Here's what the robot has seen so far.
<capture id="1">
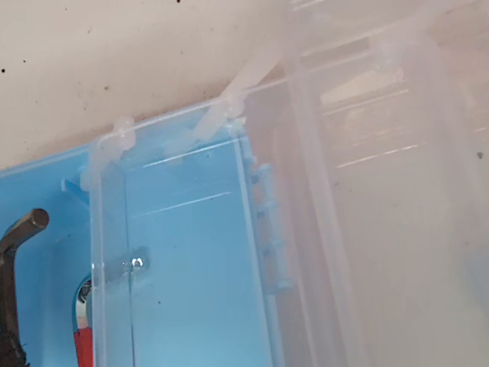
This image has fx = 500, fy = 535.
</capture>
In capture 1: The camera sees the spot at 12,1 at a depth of 41.1 centimetres.
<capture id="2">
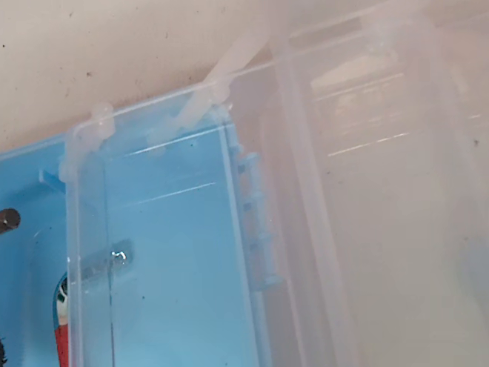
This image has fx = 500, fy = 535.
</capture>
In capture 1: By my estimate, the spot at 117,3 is 37.6 centimetres from the camera.
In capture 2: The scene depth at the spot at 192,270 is 26.0 centimetres.
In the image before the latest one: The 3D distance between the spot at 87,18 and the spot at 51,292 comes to 20.3 centimetres.
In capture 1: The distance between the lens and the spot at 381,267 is 25.4 centimetres.
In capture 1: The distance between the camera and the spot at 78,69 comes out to 36.0 centimetres.
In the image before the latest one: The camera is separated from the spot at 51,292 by 28.8 centimetres.
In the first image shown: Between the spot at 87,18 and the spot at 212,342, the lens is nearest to the spot at 212,342.
